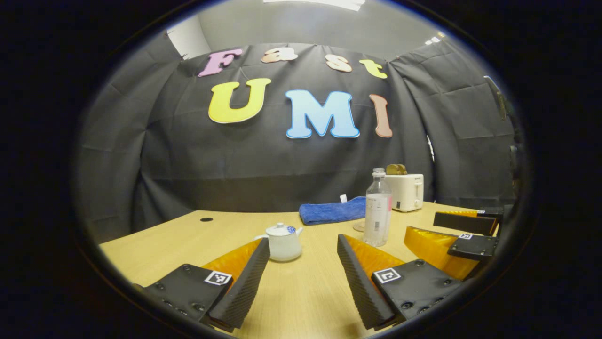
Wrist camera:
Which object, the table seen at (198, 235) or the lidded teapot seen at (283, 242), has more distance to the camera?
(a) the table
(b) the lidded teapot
a

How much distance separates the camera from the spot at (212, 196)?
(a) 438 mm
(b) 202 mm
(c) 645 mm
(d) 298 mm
c

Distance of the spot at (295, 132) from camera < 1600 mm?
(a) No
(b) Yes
b

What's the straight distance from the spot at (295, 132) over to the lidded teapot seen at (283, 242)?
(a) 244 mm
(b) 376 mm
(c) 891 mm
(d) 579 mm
d

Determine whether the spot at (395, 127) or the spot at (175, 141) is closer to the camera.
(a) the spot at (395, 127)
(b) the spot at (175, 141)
b

